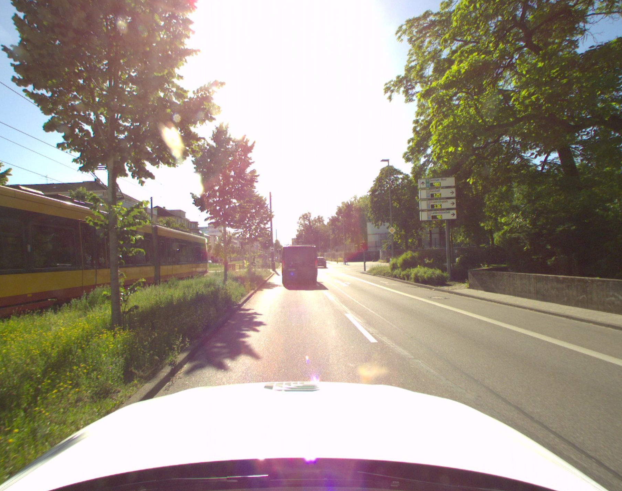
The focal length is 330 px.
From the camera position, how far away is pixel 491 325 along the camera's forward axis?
739 centimetres

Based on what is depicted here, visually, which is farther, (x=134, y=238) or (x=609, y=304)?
(x=609, y=304)

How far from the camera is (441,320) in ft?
26.2

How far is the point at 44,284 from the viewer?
27.9ft

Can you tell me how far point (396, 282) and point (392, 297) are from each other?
7.33 meters

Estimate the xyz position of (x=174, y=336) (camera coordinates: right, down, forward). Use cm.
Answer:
(-227, 148, 532)

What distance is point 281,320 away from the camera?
7992 millimetres

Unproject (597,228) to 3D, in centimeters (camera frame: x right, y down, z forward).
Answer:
(850, -48, 1073)

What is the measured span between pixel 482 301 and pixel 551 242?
9.77 ft

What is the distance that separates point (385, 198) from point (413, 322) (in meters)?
21.5

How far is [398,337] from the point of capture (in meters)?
6.27

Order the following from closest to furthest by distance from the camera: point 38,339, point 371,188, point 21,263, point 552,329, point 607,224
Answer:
point 38,339
point 552,329
point 21,263
point 607,224
point 371,188

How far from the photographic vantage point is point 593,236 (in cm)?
1092

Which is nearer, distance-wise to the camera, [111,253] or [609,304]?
[111,253]

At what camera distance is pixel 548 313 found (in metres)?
8.86

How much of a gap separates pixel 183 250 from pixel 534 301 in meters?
18.5

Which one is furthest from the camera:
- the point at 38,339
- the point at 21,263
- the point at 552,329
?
the point at 21,263

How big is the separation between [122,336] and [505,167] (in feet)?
58.9

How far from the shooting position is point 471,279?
14264mm

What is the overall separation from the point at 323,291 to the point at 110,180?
1042 cm

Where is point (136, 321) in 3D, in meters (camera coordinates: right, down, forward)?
(-3.46, 1.48, 6.33)

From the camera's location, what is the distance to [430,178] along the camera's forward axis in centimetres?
1809

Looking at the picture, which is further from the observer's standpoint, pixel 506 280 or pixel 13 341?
pixel 506 280
